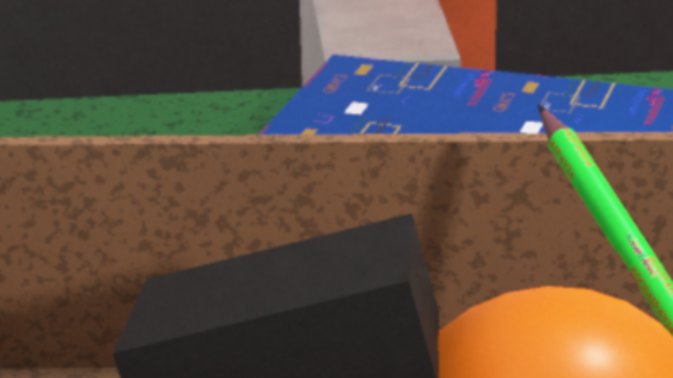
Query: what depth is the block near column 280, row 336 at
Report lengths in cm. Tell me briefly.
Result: 41.8 cm or so.
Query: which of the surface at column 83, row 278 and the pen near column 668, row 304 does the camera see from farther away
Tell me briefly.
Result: That's the surface at column 83, row 278.
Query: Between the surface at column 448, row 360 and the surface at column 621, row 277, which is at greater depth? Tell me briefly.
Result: The surface at column 621, row 277 lies farther out.
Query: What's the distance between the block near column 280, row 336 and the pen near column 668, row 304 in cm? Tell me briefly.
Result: I get 10.3 cm.
